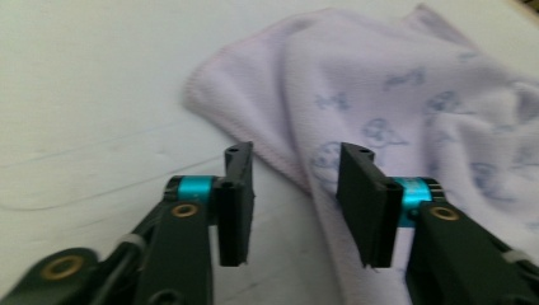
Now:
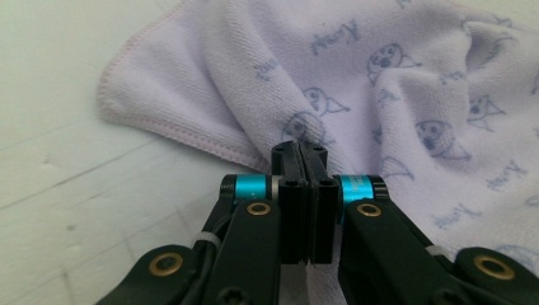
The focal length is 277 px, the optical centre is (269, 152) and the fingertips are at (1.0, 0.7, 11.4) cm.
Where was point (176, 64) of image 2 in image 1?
[255, 76]
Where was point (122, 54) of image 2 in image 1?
[214, 58]
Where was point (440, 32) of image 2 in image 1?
[491, 87]
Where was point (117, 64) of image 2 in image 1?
[209, 64]
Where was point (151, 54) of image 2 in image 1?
[237, 63]
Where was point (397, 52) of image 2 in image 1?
[451, 99]
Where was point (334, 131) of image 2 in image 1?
[394, 161]
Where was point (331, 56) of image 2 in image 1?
[395, 94]
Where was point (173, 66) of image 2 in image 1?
[253, 78]
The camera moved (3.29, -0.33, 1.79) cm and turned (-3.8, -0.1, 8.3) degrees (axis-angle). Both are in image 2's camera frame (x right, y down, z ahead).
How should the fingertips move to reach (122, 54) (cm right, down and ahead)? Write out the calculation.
In image 1: (214, 58)
Lens distortion: small
With the camera's turn undone = (214, 58) rotated by (3.8, 0.1, -8.3) degrees = (199, 46)
Disparity in x = 199 − 122 = 77 px
Pixels from centre = 199 − 269 = -70 px
Depth = (focal length × move right − pixels from centre × move ahead) ÷ disparity = (277 × 3.29 − (-70) × 1.79) ÷ 77 = (911.33 − (-125.3)) ÷ 77 = 1036.63 ÷ 77 = 13.5 cm
Right of the camera = (x − centre x) × depth ÷ focal length = (122 − 269) × 13.5 ÷ 277 = -7.2 cm
Down from the camera = (y − centre y) × depth ÷ focal length = (54 − 152) × 13.5 ÷ 277 = -4.8 cm
From the fingertips = (right, down, depth) − fingertips = (-7.2, -4.8, 13.5) − (1.0, 0.7, 11.4) = (-8.2, -5.5, 2.1) cm
If I closed now, would that point be between the fingertips? no
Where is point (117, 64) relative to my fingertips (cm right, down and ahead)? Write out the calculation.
In image 1: (209, 64)
Lens distortion: small
With the camera's turn undone = (209, 64) rotated by (3.8, 0.1, -8.3) degrees = (194, 53)
Disparity in x = 194 − 117 = 77 px
Pixels from centre = 194 − 269 = -75 px
Depth = (focal length × move right − pixels from centre × move ahead) ÷ disparity = (277 × 3.29 − (-75) × 1.79) ÷ 77 = (911.33 − (-134.25)) ÷ 77 = 1045.58 ÷ 77 = 13.6 cm
Right of the camera = (x − centre x) × depth ÷ focal length = (117 − 269) × 13.6 ÷ 277 = -7.5 cm
Down from the camera = (y − centre y) × depth ÷ focal length = (64 − 152) × 13.6 ÷ 277 = -4.3 cm
From the fingertips = (right, down, depth) − fingertips = (-7.5, -4.3, 13.6) − (1.0, 0.7, 11.4) = (-8.5, -5.0, 2.2) cm
If I closed now, would that point be between the fingertips? no
